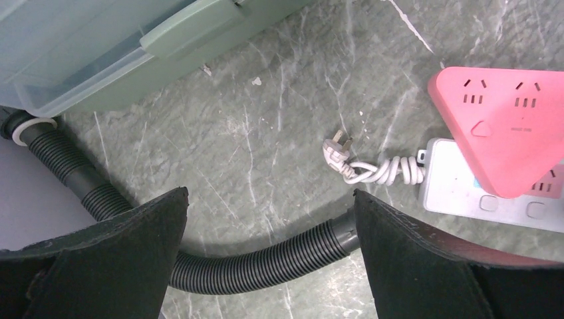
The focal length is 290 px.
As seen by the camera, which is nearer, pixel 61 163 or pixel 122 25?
pixel 122 25

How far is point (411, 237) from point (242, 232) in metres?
0.33

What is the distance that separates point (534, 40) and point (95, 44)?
43.3 cm

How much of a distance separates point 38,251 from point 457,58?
0.38 metres

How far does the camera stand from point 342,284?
0.36 m

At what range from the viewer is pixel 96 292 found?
0.08 m

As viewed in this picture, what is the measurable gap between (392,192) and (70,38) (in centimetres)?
35.5

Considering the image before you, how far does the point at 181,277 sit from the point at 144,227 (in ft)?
1.00

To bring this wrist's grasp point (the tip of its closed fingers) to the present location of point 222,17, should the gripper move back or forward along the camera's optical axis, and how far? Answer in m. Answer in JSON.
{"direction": "forward", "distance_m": 0.104}

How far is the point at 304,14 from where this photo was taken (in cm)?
34.9

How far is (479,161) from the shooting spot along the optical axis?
0.26m

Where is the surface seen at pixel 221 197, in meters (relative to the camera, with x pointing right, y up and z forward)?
(-0.081, -0.049, 0.394)

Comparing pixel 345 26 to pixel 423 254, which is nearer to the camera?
pixel 423 254

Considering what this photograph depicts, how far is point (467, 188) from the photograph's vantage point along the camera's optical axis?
0.964ft

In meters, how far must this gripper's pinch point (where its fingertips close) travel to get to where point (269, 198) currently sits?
0.23

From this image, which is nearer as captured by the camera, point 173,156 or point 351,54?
point 351,54

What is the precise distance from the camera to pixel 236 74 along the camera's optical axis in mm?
375

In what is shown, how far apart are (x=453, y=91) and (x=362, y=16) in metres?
0.14

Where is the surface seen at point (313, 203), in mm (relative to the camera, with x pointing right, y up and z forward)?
(41, -53, 365)

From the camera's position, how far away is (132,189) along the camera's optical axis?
1.404 ft

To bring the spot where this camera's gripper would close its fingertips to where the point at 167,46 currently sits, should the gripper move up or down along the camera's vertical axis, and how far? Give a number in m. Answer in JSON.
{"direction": "up", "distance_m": 0.123}

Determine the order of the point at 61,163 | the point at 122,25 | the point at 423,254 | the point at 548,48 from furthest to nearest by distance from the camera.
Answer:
1. the point at 61,163
2. the point at 548,48
3. the point at 122,25
4. the point at 423,254

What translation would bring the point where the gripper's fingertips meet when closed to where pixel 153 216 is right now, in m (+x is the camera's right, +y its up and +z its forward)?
(-0.043, -0.004, -0.039)

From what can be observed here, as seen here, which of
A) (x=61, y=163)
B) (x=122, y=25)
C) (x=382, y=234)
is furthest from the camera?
(x=61, y=163)

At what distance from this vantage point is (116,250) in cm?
8.6

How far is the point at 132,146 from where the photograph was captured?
0.42 metres

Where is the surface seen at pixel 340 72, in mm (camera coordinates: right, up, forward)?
(72, 107, 344)
